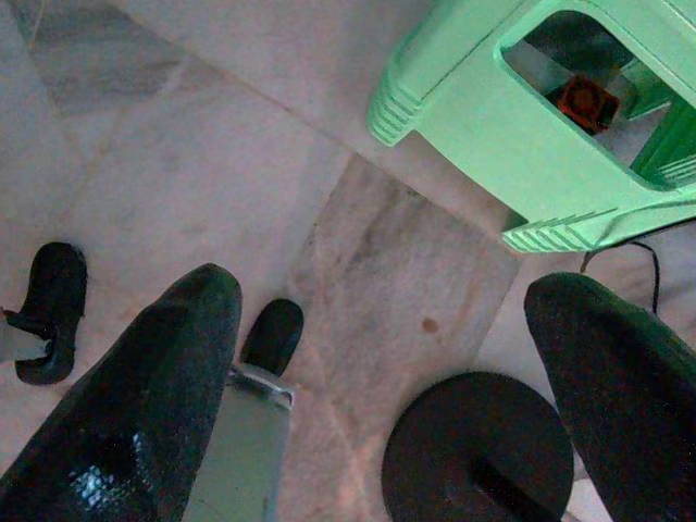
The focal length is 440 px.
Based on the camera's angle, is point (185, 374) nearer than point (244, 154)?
Yes

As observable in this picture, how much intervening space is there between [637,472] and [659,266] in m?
0.812

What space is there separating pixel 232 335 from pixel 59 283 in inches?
24.46

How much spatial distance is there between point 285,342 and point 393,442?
232 mm

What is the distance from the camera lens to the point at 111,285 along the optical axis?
0.633 metres

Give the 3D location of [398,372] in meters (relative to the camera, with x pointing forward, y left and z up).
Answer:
(0.685, -0.075, -0.180)

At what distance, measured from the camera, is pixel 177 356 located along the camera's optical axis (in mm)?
68

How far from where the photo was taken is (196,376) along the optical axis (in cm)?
7.3

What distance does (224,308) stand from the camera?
89mm

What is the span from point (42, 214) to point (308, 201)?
0.376m

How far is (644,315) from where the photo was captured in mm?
74

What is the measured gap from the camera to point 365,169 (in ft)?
2.188

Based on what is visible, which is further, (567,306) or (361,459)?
(361,459)

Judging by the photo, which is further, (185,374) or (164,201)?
(164,201)

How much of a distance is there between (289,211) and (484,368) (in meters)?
0.392

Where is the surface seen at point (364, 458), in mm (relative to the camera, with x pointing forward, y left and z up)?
(680, -23, -312)

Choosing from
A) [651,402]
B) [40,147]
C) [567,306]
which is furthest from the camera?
[40,147]

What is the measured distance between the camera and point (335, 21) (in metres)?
0.652

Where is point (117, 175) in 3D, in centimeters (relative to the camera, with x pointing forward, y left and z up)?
(62.9, 33.3, 11.6)

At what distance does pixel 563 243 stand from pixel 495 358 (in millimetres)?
224

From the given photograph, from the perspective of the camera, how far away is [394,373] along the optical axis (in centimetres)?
68.4

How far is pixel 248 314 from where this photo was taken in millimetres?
656

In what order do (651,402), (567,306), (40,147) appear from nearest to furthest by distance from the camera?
1. (651,402)
2. (567,306)
3. (40,147)
